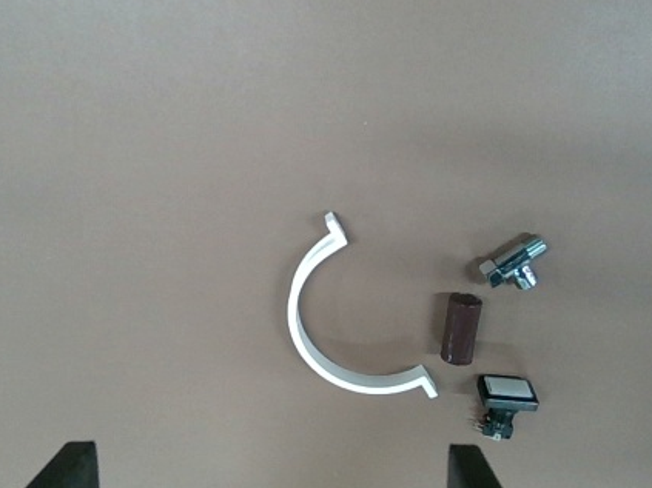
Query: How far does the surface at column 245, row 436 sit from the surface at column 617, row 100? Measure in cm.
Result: Looks like 46.2 centimetres.
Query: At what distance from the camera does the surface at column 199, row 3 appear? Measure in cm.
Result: Around 48.2 centimetres.
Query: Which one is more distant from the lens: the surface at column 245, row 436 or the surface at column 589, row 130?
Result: The surface at column 245, row 436 lies farther out.
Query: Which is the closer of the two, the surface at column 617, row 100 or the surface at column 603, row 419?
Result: The surface at column 617, row 100 is closer.
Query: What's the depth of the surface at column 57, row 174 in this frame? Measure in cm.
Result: Maybe 52.6 centimetres.
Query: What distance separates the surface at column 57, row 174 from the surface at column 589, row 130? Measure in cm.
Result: It comes to 46.3 centimetres.
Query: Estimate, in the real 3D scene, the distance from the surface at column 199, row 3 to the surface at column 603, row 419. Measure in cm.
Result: Straight line: 53.7 centimetres.
